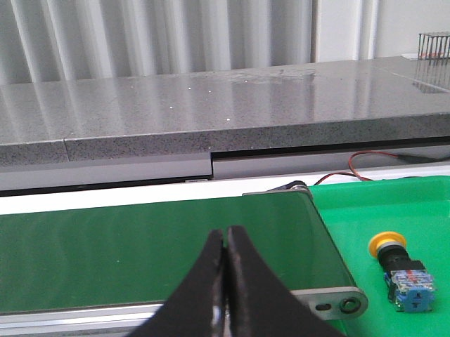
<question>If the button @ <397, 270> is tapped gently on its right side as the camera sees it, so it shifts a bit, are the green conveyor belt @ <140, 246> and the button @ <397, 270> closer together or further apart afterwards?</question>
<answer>Closer together.</answer>
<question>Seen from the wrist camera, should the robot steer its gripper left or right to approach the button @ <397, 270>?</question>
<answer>Right.</answer>
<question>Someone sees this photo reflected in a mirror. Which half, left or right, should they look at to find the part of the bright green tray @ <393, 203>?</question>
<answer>Left.</answer>
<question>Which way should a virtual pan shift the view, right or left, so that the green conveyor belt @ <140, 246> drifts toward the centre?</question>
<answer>Left.</answer>
